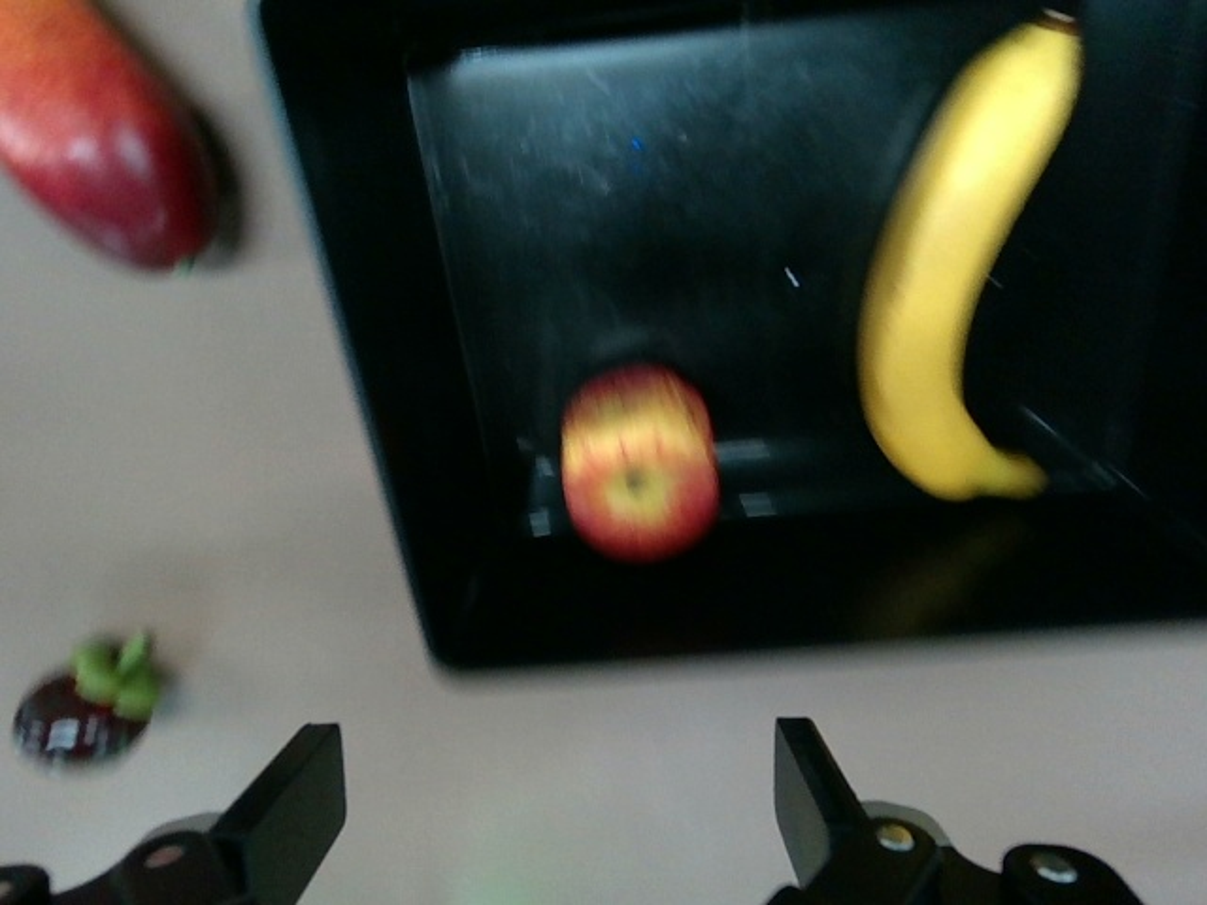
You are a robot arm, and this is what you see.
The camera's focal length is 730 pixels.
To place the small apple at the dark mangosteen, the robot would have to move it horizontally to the left in the image.
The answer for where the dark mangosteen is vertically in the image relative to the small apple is down.
